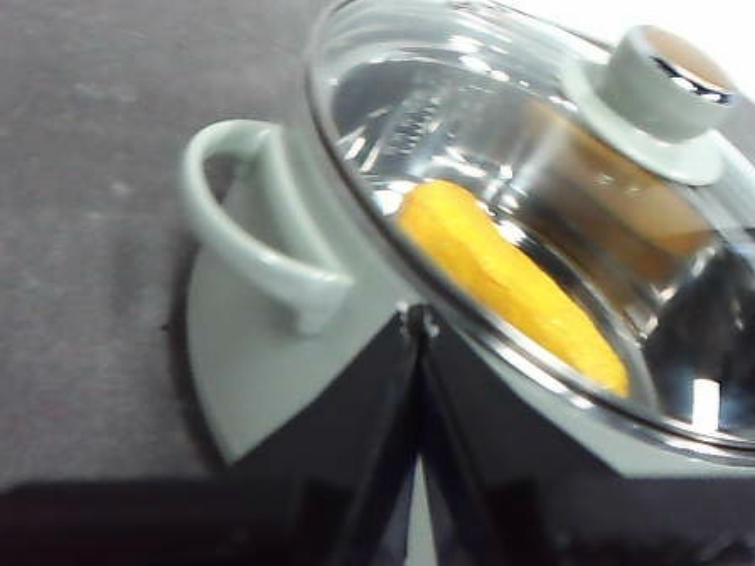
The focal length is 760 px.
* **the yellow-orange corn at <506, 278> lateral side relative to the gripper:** right
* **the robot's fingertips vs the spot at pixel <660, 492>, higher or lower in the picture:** higher
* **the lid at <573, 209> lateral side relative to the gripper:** right
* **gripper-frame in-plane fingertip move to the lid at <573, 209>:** right: 8.2 centimeters, then down: 8.4 centimeters
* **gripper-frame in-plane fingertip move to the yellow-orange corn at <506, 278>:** right: 3.8 centimeters, then down: 8.2 centimeters
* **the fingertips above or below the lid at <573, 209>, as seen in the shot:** below
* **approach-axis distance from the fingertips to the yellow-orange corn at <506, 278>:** 17.2 centimeters
